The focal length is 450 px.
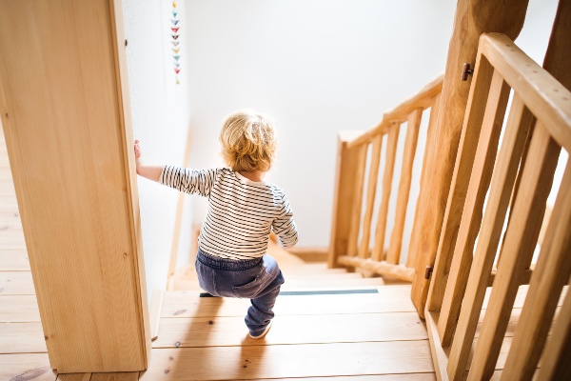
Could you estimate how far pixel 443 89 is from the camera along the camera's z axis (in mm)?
1498

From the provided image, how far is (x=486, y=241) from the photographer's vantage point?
1178 mm

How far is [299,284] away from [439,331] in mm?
913

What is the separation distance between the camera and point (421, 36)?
3.71 meters

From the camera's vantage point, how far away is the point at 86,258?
126 cm

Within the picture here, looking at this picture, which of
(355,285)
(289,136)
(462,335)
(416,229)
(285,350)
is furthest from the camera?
(289,136)

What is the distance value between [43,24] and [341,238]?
2521 millimetres

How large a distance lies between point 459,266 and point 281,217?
0.58m

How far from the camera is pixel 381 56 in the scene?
3.76 m

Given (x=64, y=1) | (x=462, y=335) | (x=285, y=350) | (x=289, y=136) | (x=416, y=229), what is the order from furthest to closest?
(x=289, y=136)
(x=416, y=229)
(x=285, y=350)
(x=462, y=335)
(x=64, y=1)

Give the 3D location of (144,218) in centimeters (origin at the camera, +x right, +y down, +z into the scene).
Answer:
(-49, 10, 153)

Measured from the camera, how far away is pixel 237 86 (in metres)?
3.78

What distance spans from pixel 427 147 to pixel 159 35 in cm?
128

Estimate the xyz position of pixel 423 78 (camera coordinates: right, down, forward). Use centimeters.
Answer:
(119, -96, 385)

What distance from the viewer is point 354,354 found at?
5.17ft

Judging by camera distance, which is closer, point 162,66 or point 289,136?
point 162,66

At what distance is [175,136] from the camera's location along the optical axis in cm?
270

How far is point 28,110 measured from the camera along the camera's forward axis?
106 centimetres

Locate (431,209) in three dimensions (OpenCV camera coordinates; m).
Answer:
(0.53, 0.07, 1.62)

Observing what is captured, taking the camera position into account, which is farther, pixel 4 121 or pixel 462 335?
pixel 462 335

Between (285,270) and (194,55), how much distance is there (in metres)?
1.87

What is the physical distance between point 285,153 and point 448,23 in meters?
1.76

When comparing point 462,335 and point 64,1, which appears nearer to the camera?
point 64,1
